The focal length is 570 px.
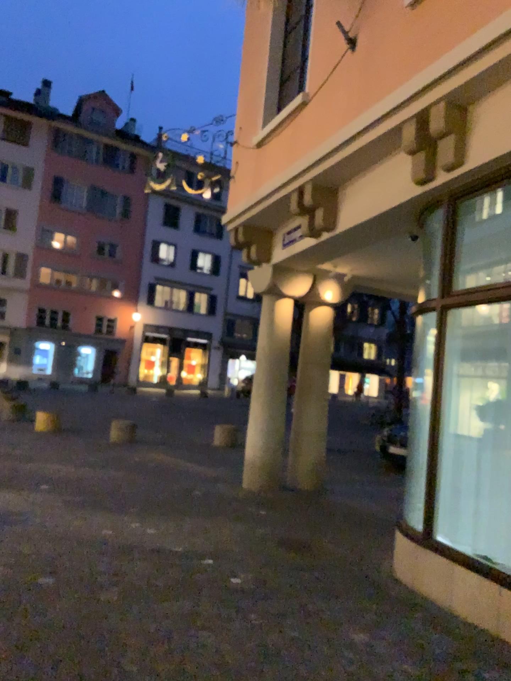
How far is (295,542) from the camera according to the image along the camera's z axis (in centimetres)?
487

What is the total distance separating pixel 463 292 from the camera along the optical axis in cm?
398

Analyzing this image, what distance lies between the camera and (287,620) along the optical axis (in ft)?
10.6

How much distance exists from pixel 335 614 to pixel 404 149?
3.29 metres

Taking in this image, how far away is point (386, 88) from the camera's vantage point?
177 inches

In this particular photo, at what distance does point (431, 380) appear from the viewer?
13.7 ft

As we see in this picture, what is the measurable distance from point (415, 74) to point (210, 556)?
378 centimetres

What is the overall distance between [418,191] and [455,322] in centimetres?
107

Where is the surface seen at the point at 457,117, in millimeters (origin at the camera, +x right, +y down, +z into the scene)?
(1392, -1480, 3910)

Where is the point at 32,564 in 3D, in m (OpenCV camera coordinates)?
(-1.47, 1.53, 3.78)

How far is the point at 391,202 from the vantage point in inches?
188

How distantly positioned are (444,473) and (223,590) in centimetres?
173

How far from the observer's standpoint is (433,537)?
4102mm

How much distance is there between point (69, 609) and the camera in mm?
3158

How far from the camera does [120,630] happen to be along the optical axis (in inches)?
116

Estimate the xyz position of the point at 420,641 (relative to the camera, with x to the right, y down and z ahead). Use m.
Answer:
(0.91, 1.70, 3.14)
